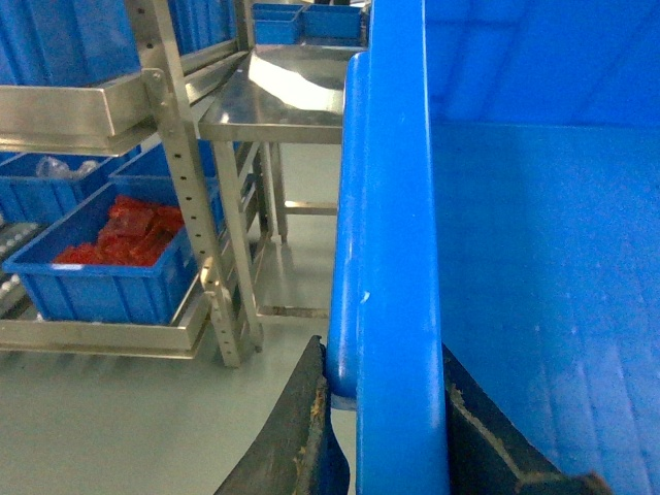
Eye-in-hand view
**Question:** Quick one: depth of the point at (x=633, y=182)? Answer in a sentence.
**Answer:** The depth of the point at (x=633, y=182) is 279 millimetres.

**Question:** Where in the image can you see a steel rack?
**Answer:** (x=197, y=206)

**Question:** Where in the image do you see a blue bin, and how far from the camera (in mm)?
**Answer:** (x=104, y=268), 915 millimetres

